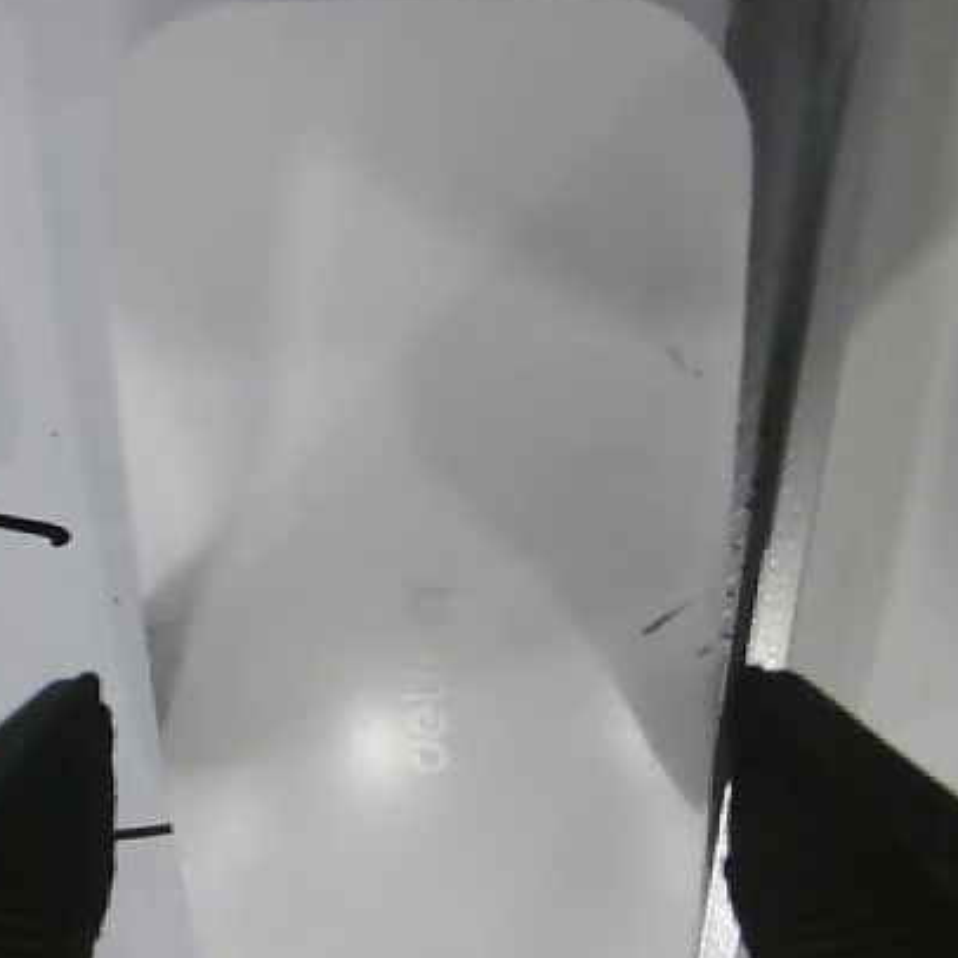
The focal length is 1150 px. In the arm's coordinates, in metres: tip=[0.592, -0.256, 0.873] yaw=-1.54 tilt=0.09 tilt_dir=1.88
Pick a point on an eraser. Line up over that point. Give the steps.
Eraser: pixel (432, 506)
Going straight down, the gripper lands at: (415, 734)
Offset right in the image: about 0.002 m
Offset up in the image: about 0.027 m
Image right, in the arm's axes = (cos(yaw), sin(yaw)) = (cos(-1.54), sin(-1.54)) = (0.031, -1.000)
Image up, in the arm's axes = (-sin(yaw), cos(yaw)) = (1.000, 0.031)
Move = offset right * image right + offset up * image up = 0.002 * (0.031, -1.000) + 0.027 * (1.000, 0.031) = (0.027, -0.001) m
Goal = tip + move = (0.592, -0.256) + (0.027, -0.001) = (0.619, -0.257) m
Distance to move = sqrt(0.027^2 + (-0.001)^2) = 0.027 m
Already lined up (within 0.02 m)? 0.027 >= 0.02, so no
